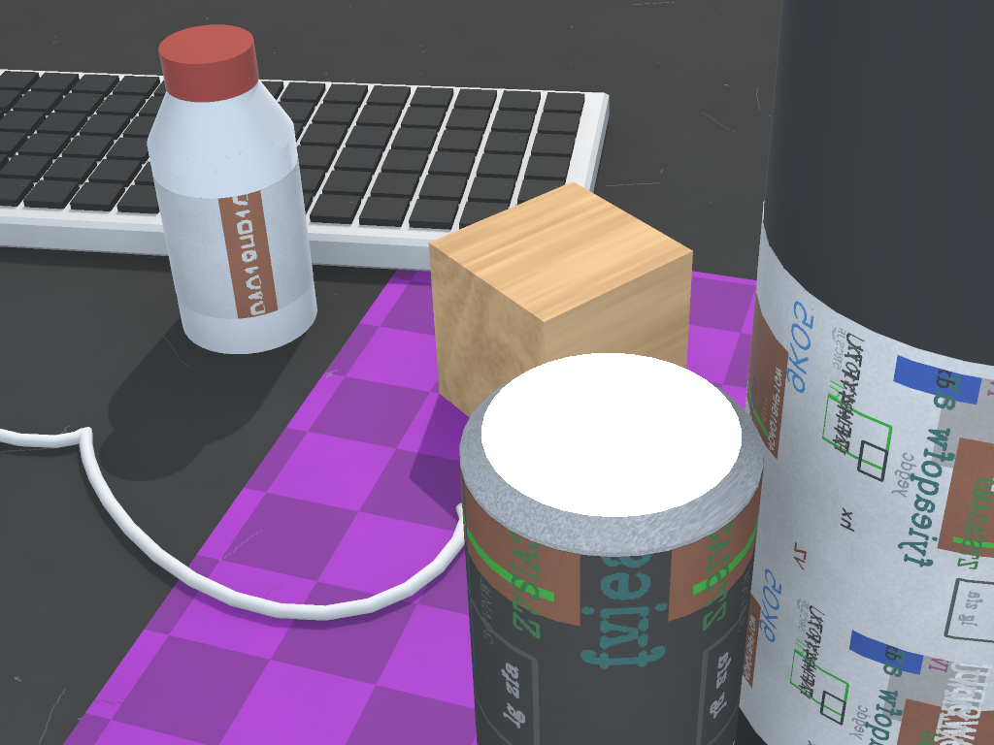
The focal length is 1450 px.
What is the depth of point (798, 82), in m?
0.234
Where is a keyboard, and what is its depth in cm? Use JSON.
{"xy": [350, 157], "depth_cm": 58.0}
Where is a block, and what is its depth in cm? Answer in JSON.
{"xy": [553, 292], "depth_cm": 42.3}
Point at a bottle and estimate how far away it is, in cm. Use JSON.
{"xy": [230, 196], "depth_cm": 46.8}
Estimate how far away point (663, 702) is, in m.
0.257
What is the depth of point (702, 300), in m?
0.521
